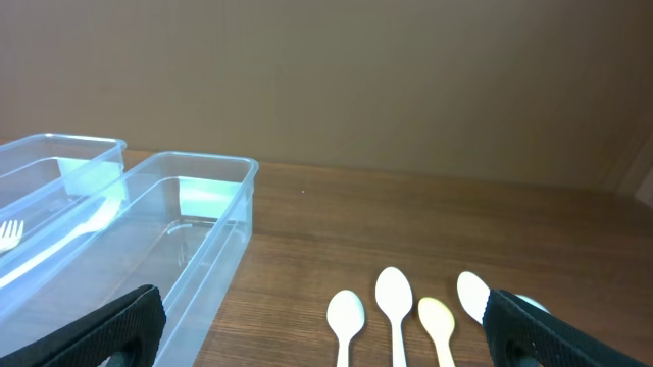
1. How far to go forward till I'm level with the fork container at (168, 244)?
Options: 12 centimetres | 26 centimetres | 54 centimetres
26 centimetres
2. left/right distance from the fingertips to the fork container at (168, 244)
Options: 19 centimetres right | 19 centimetres left
19 centimetres left
